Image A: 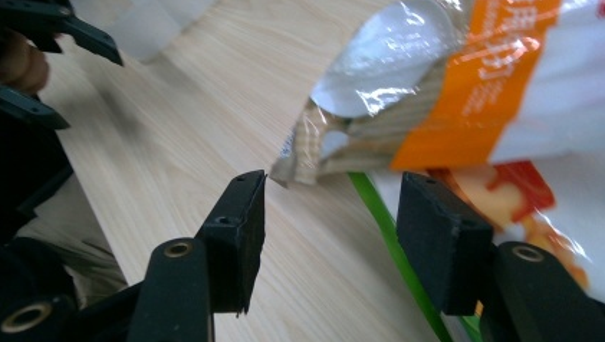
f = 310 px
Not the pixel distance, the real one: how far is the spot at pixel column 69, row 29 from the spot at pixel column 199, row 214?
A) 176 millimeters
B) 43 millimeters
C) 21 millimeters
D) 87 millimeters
A) 176 millimeters

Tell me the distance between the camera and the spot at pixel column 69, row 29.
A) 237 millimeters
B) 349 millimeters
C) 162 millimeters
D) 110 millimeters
A) 237 millimeters

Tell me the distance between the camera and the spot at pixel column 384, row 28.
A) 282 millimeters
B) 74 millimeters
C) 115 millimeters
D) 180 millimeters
D) 180 millimeters

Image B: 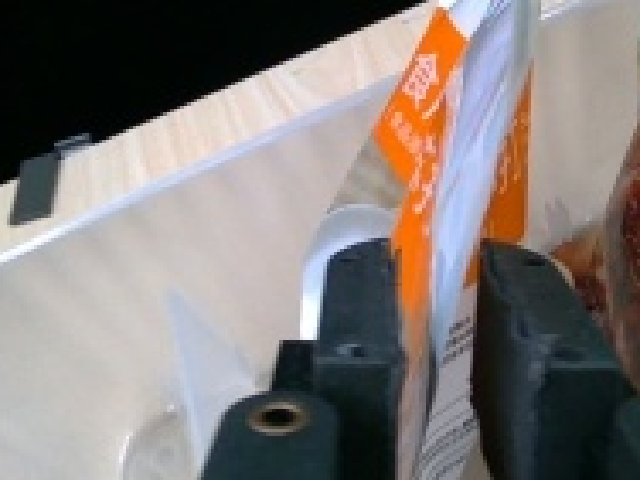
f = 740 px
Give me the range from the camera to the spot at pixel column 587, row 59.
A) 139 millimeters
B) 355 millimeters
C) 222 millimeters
C) 222 millimeters

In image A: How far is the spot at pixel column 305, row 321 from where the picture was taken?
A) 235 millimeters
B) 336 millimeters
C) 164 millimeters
C) 164 millimeters

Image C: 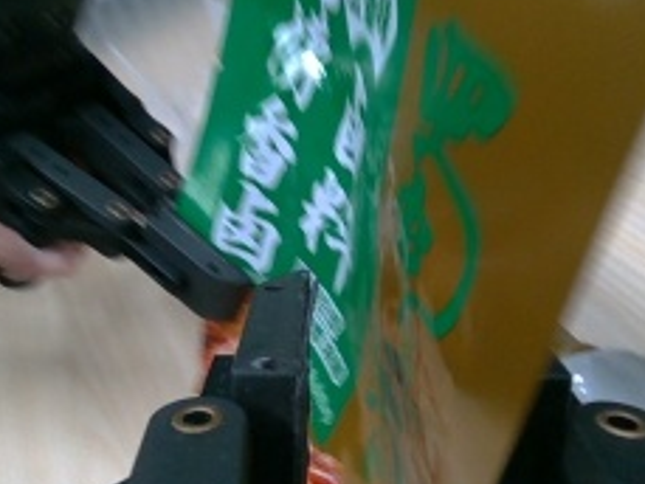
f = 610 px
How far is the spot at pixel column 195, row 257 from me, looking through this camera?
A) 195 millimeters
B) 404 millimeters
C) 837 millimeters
A) 195 millimeters

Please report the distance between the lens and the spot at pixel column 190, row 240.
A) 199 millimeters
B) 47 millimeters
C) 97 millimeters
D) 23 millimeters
A) 199 millimeters

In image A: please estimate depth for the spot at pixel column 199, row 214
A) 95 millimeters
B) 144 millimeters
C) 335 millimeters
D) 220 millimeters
D) 220 millimeters

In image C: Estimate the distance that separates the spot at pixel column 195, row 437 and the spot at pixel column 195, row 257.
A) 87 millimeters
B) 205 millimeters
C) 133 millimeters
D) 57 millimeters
C) 133 millimeters

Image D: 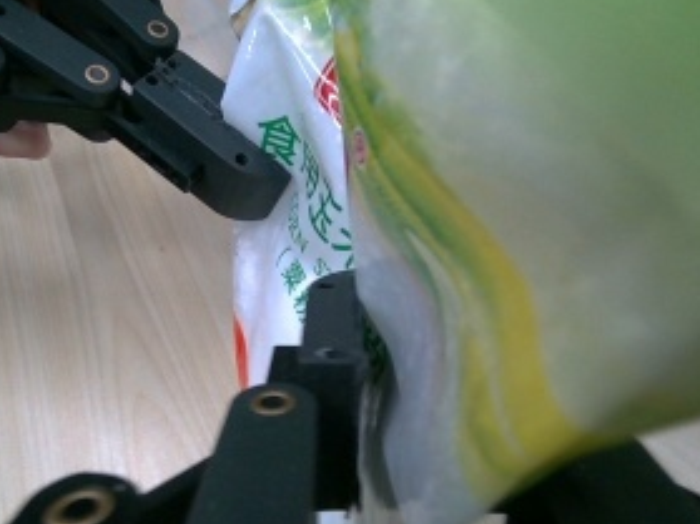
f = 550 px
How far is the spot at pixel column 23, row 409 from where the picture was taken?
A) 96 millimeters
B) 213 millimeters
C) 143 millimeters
B) 213 millimeters

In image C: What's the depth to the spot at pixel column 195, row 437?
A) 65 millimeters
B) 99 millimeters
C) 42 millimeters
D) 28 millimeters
A) 65 millimeters

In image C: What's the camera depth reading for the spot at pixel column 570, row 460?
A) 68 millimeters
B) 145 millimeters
A) 68 millimeters

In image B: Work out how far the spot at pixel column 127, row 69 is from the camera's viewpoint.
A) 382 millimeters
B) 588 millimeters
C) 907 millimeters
C) 907 millimeters

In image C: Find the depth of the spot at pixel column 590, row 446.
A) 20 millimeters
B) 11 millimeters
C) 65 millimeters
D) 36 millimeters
C) 65 millimeters

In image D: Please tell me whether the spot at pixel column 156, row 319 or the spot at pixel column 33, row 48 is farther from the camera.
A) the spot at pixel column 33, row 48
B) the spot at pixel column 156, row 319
B) the spot at pixel column 156, row 319

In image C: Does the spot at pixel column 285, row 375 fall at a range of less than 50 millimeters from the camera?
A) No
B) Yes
A) No

